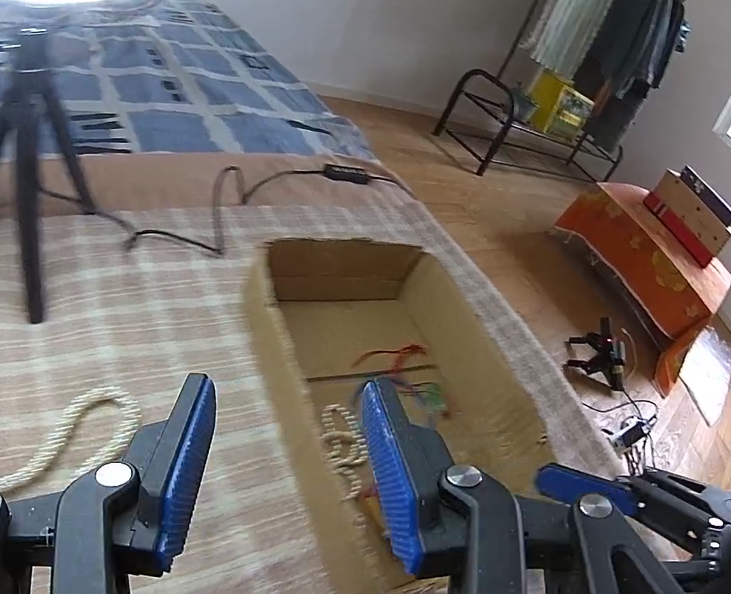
Question: Identify the one closer to the camera: the spot at pixel <338, 566> or the spot at pixel <121, 255>.
Answer: the spot at pixel <338, 566>

Question: So how far away from us is the spot at pixel <401, 579> in this picture? In centimetres, please.
Answer: roughly 24.9 centimeters

Question: What's the 3D distance the spot at pixel <296, 460> to the spot at pixel <21, 464>? In centimetres, please.
Answer: roughly 16.9 centimeters

Question: Need depth of the spot at pixel <579, 244> from the camera. In centimetres, please.
Answer: roughly 163.0 centimeters

Question: Need depth of the spot at pixel <349, 524> from the camera. In centimetres, please.
Answer: roughly 20.8 centimeters

